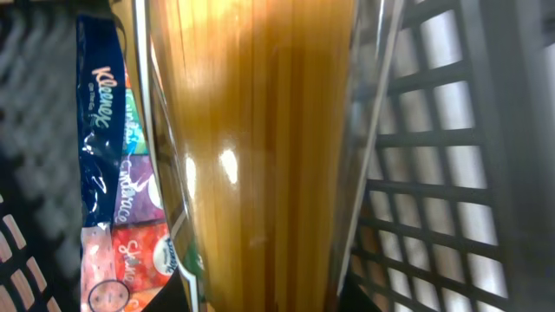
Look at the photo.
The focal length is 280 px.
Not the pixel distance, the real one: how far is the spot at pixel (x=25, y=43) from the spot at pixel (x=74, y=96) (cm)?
5.0 cm
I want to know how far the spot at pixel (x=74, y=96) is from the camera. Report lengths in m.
0.237 m
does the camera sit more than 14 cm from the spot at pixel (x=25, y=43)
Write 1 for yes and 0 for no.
1
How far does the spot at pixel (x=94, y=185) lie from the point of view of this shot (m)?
0.198 m
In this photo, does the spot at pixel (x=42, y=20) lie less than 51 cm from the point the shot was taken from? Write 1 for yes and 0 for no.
1
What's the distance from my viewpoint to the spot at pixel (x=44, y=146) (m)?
0.229 m
